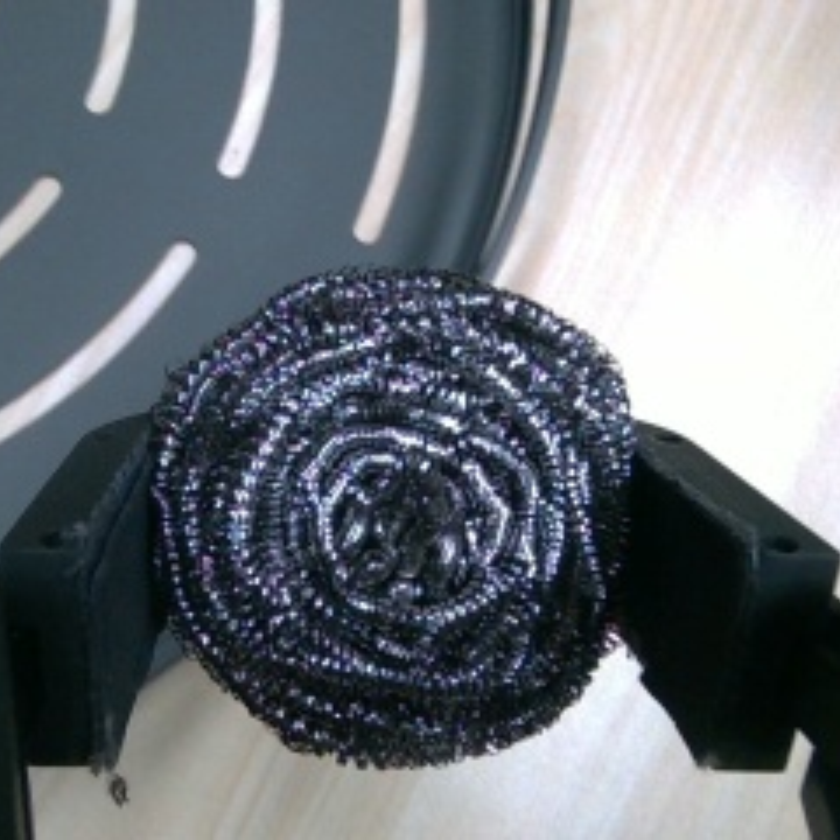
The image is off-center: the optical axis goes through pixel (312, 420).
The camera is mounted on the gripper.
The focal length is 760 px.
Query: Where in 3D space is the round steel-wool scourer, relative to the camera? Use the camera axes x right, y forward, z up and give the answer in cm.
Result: (0.9, 8.3, -0.2)
